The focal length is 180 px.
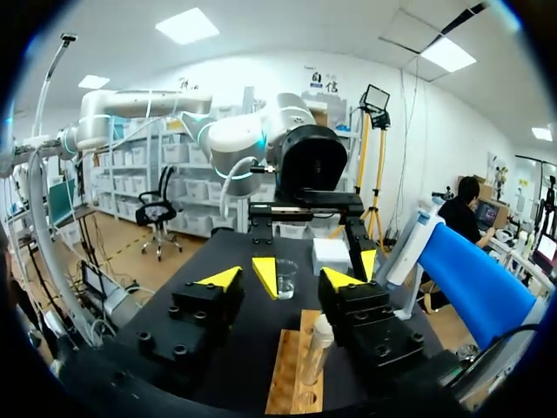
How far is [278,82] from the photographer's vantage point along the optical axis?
2.04 m

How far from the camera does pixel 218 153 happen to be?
0.31 metres

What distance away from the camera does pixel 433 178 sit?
6.830 feet

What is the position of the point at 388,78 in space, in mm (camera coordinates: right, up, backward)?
(1509, 1766, -1830)

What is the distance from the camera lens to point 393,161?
83.26 inches

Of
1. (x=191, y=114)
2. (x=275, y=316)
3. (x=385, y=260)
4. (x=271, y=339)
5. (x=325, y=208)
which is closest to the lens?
(x=325, y=208)

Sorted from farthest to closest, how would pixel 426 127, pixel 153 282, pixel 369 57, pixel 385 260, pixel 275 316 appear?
pixel 426 127
pixel 369 57
pixel 153 282
pixel 385 260
pixel 275 316

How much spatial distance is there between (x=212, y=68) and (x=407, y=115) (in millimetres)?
2909

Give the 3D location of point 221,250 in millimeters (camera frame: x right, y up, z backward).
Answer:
(-214, -166, -612)

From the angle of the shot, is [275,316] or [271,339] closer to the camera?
[271,339]

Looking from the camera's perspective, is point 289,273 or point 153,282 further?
point 153,282

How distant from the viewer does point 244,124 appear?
1.014 ft

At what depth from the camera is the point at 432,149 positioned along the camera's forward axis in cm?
198.6

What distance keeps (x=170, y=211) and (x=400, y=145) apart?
2.96 meters

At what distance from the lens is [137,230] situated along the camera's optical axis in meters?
2.13

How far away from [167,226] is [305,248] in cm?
224.1

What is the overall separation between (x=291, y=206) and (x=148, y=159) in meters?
2.53

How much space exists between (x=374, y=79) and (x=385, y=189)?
1555 millimetres

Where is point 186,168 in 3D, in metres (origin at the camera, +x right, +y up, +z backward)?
(-1.321, 0.484, -2.275)

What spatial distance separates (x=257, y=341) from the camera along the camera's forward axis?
27.9cm

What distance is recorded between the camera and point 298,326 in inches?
12.78

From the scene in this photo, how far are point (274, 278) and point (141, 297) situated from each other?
162.6cm
